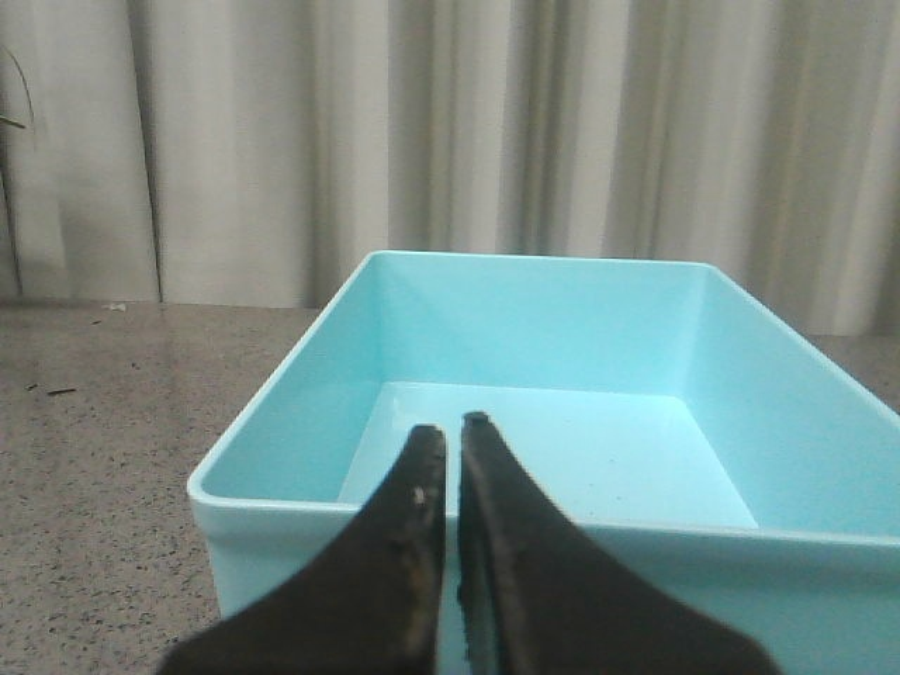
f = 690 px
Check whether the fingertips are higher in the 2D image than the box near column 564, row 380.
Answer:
No.
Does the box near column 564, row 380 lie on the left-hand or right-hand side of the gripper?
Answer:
Right.
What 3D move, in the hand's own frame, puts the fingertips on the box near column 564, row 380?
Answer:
8.6 cm to the right; 14.8 cm down; 34.5 cm forward.
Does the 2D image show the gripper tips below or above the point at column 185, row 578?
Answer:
Above.
